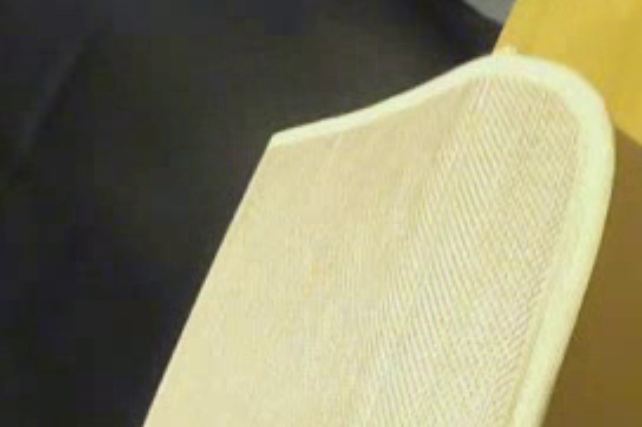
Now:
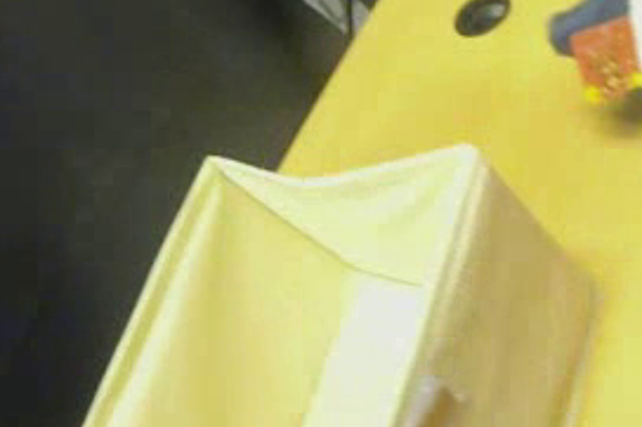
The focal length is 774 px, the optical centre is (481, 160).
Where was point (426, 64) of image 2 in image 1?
[571, 26]
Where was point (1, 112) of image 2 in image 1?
[176, 164]
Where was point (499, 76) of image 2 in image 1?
out of view
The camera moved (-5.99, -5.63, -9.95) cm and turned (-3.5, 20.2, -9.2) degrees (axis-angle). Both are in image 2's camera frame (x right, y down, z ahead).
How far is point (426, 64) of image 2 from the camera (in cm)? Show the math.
Match in image 1: (571, 26)
Lens distortion: too large to triangulate
Depth by eye ≈ 64.7 cm
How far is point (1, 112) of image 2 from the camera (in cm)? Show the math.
Match in image 1: (176, 164)
Lens distortion: too large to triangulate
Depth by eye ≈ 76.3 cm
